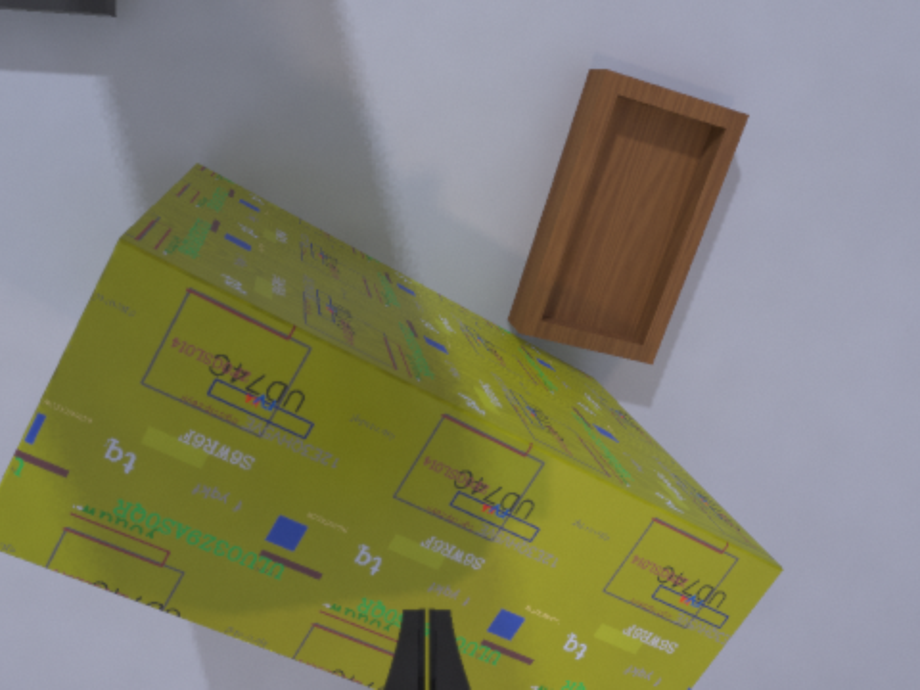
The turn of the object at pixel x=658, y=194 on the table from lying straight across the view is 73°.
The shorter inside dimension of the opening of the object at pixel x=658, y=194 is 49 millimetres.
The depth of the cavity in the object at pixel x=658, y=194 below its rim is 12 millimetres.
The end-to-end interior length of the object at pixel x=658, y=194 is 95 millimetres.
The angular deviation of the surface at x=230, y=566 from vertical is 90°.
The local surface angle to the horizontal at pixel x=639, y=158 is 0°.
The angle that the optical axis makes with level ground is 68°.
